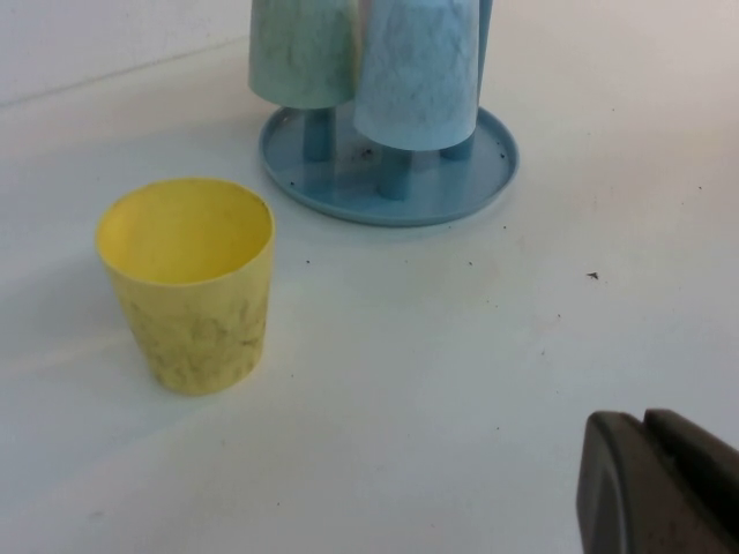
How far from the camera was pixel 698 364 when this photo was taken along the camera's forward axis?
14.71 inches

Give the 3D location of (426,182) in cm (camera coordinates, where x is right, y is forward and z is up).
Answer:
(4.3, 48.3, 7.2)

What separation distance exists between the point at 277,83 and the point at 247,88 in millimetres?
138

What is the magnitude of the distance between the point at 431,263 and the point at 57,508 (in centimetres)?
23.6

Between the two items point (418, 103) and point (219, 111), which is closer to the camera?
point (418, 103)

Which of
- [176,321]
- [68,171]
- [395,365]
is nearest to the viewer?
[176,321]

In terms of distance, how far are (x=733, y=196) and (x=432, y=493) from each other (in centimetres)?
33.5

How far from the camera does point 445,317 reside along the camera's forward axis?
1.266 ft

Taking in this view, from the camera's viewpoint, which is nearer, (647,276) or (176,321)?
(176,321)

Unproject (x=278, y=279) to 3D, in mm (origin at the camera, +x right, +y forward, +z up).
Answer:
(-50, 400, 4)

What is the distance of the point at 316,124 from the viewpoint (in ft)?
1.573

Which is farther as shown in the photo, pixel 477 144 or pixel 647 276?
pixel 477 144

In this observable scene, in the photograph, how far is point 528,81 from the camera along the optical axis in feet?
1.973

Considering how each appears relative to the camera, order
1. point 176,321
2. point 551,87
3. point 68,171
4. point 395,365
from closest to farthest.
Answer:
point 176,321
point 395,365
point 68,171
point 551,87

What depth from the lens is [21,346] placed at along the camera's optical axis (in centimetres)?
35.7

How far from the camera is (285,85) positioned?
43.9 cm

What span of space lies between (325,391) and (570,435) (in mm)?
120

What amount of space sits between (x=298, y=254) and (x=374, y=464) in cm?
15.0

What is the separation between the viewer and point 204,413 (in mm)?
330

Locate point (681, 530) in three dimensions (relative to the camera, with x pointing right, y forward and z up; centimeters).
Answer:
(3.4, 7.6, -2.6)

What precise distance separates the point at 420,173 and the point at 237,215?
0.195 metres

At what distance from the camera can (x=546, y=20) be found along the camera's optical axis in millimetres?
691

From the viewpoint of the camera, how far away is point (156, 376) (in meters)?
0.338
